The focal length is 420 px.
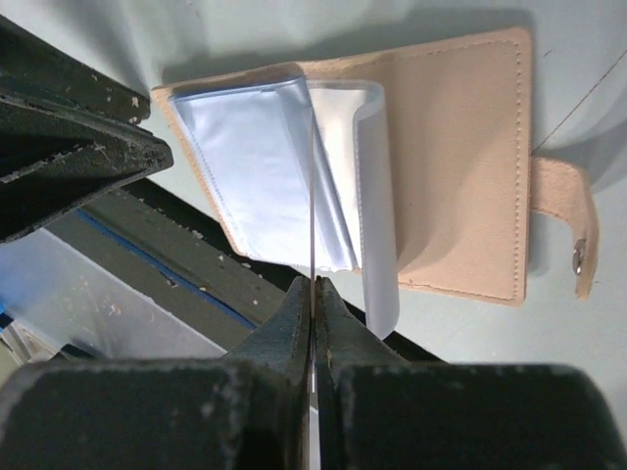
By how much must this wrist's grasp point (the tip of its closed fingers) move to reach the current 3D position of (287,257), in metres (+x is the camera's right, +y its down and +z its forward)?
(-0.014, -0.006, 0.075)

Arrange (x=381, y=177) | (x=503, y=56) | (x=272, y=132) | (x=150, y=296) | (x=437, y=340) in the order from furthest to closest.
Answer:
1. (x=150, y=296)
2. (x=437, y=340)
3. (x=272, y=132)
4. (x=381, y=177)
5. (x=503, y=56)

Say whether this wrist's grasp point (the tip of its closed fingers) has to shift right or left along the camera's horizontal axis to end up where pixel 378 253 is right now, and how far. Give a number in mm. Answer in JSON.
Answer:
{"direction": "right", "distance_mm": 26}

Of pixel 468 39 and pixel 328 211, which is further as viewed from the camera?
pixel 328 211

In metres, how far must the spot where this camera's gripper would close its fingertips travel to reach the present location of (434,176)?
0.06

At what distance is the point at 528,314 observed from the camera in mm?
182

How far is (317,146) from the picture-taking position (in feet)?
0.55

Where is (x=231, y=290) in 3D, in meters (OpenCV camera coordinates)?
(-0.056, 0.038, 0.286)

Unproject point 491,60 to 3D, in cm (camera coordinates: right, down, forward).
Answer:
(5.4, -5.3, 12.7)

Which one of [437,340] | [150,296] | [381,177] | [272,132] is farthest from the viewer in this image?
[150,296]

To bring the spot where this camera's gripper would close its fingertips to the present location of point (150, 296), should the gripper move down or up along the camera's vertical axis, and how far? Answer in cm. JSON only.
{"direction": "down", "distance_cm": 3.3}

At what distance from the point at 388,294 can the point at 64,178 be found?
13.8 centimetres

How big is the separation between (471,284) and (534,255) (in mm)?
30

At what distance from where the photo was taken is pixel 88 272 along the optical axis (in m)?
0.38

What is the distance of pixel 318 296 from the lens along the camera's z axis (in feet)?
0.40

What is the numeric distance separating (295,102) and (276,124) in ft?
0.05

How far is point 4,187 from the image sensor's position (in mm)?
150

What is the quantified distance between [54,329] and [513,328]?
0.60m

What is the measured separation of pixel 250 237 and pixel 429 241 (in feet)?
0.32

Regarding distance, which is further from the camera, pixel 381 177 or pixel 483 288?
pixel 483 288

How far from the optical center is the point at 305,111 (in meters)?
0.16

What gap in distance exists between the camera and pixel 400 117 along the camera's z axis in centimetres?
15.3

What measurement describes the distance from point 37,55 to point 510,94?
182 millimetres

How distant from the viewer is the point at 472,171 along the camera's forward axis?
0.500ft

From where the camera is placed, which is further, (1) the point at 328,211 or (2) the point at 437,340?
(2) the point at 437,340

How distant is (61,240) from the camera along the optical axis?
0.37m

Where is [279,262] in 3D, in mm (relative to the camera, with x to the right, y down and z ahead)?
(-19, 15, 233)
